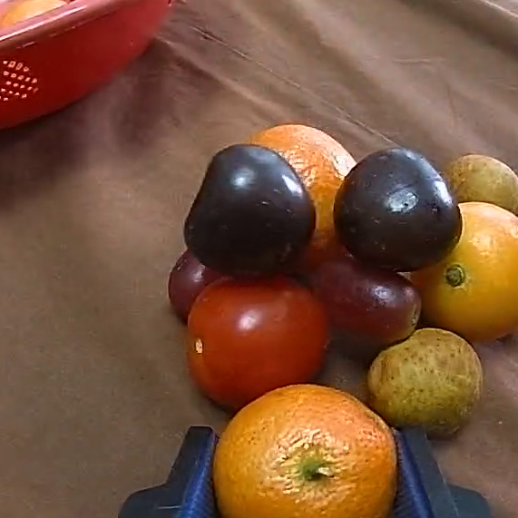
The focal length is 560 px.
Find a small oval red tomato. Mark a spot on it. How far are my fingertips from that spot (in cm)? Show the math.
Where the fingertips would meet: at (303, 449), depth ≈ 13.1 cm
Small oval red tomato: at (258, 337), depth ≈ 11.6 cm
Ahead = object depth − fingertip depth = 11.6 − 13.1 = -1.5 cm
Right of the fingertips ≈ -0.9 cm
Down from the fingertips ≈ -2.8 cm
Straight-line distance = √(ahead² + right² + down²) = √((-1.5)² + (-0.9)² + (-2.8)²) = 3.3 cm
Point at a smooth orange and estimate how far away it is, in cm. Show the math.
Location: (303, 475)
Edges: (213, 474), (395, 474)
Size in the image = 395 − 213 = 182 px
Physical size ≈ 3.5 cm
Depth = focal length × physical size ÷ size in the image = 560 × 3.5 ÷ 182 = 10.8 cm
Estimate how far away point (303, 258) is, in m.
0.124
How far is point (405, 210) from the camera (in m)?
0.113
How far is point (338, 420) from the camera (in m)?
0.107
